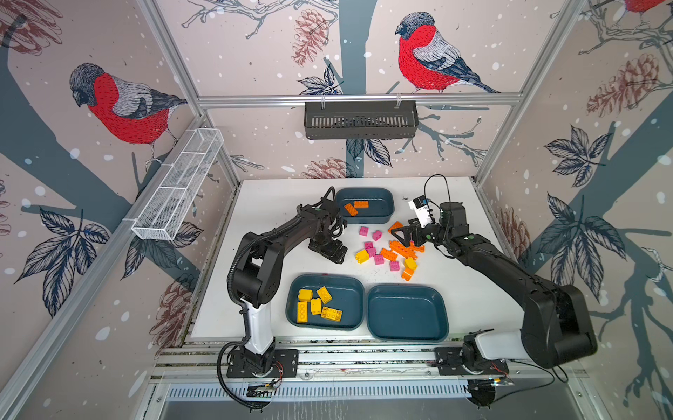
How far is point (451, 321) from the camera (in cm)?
81.1
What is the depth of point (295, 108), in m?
1.03
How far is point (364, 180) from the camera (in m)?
1.28
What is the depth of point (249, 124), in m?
1.07
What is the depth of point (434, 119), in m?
1.07
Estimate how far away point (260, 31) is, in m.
0.82
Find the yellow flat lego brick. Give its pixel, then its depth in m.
(323, 293), 0.874 m
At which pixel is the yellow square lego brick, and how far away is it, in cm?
(363, 257), 95.8 cm
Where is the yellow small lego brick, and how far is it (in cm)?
(410, 263), 94.2 cm
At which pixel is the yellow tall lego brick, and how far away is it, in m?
(316, 303), 0.839 m
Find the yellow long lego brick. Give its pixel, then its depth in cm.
(302, 307), 84.9 cm
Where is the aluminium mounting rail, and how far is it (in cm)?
(328, 359), 76.1 cm
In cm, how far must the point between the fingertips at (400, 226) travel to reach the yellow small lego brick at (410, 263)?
17.0
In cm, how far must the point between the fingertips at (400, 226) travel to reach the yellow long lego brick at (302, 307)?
42.7
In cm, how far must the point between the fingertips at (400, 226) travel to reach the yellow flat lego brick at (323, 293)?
35.1
